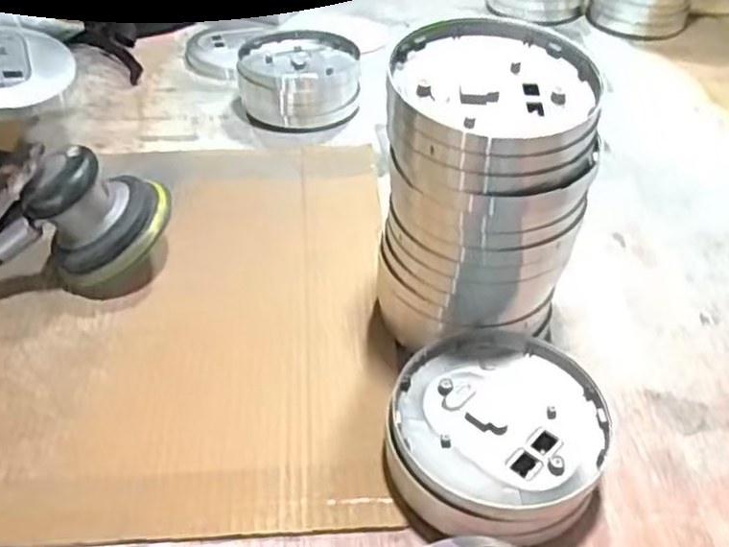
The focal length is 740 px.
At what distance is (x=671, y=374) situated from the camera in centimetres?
55.5

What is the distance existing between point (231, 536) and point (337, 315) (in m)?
0.20

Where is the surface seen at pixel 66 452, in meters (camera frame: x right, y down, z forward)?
(-0.201, 0.121, 0.494)

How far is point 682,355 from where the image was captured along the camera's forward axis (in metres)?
0.57

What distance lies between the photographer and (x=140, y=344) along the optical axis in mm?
562

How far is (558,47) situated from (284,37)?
0.43 metres

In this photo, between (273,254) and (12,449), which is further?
(273,254)

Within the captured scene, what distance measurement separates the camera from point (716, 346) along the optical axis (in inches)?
22.88

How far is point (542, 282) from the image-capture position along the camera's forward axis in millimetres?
522

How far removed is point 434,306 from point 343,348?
0.08 metres

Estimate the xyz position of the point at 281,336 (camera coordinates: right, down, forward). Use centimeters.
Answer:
(-6.5, 4.9, 57.7)

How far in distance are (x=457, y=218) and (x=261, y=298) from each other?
0.20 m

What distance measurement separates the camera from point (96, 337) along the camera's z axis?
1.855ft

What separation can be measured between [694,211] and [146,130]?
1.864 ft

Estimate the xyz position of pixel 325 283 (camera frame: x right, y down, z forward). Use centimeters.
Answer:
(-3.3, 0.8, 61.7)

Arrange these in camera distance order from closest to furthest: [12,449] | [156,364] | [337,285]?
[12,449] → [156,364] → [337,285]

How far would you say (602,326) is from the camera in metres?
0.59

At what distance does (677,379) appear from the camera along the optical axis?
0.55 m

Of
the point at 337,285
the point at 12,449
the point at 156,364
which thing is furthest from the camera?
the point at 337,285

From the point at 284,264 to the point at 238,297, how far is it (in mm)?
54

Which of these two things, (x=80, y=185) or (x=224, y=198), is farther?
(x=224, y=198)

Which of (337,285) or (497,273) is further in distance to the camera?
(337,285)

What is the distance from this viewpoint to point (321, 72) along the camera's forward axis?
797mm
